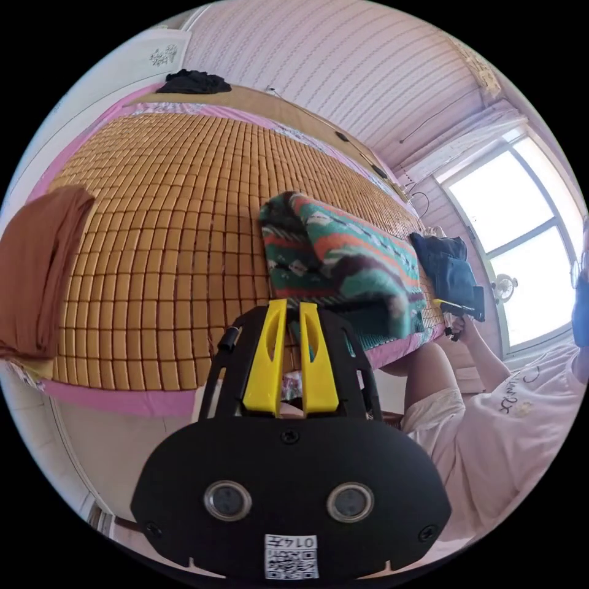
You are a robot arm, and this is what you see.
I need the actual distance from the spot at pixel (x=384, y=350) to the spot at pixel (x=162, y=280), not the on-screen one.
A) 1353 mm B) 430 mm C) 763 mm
B
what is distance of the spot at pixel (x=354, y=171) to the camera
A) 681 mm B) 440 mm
A
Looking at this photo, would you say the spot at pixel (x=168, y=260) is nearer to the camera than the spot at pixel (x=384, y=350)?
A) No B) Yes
B
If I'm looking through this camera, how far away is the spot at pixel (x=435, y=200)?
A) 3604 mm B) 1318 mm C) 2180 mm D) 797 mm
B
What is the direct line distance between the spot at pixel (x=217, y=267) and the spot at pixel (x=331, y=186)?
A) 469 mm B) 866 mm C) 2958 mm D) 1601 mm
A
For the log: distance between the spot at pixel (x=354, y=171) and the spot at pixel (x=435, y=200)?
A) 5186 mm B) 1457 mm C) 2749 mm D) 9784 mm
B
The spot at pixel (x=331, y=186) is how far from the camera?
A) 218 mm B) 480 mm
B
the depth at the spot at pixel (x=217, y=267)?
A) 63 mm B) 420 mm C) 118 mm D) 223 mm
D
